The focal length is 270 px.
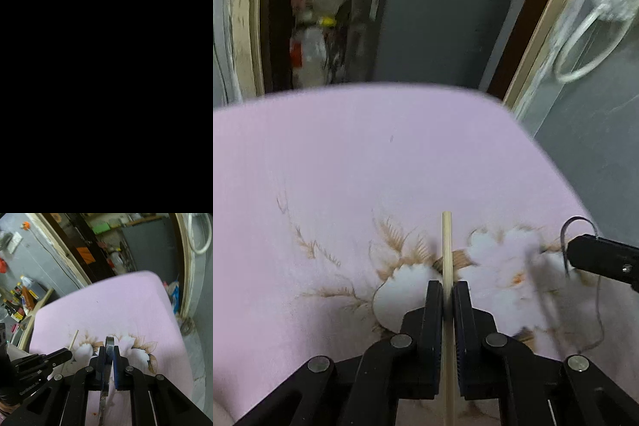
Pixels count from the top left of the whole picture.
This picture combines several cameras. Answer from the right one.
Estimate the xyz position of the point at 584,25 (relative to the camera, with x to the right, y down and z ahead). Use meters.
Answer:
(0.315, -0.396, 0.372)

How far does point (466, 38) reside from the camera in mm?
842

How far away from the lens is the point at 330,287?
0.152 meters

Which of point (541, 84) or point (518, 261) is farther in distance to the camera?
point (541, 84)

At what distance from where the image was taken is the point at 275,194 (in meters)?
0.179

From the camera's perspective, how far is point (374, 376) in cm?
6.1

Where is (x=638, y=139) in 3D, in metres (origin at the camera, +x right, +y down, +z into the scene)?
(0.515, -0.190, 0.476)

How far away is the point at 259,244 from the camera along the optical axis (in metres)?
0.156

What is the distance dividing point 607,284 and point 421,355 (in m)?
0.196

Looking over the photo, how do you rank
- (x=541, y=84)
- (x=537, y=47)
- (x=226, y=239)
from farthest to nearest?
(x=541, y=84), (x=537, y=47), (x=226, y=239)

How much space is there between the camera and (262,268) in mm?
148

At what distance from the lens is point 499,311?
0.162 m

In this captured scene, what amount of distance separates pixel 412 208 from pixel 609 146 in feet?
2.105

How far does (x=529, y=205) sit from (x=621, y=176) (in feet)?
1.758

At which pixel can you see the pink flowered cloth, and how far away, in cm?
(278, 189), 18.1 cm

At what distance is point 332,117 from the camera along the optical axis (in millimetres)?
221

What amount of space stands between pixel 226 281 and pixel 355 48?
1.192m

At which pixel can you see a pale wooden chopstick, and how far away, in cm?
(447,243), 14.7 cm

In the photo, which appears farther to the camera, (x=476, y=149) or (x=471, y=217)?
(x=476, y=149)

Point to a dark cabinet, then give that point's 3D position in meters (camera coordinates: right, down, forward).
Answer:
[433,30], at (0.015, -0.640, 0.770)
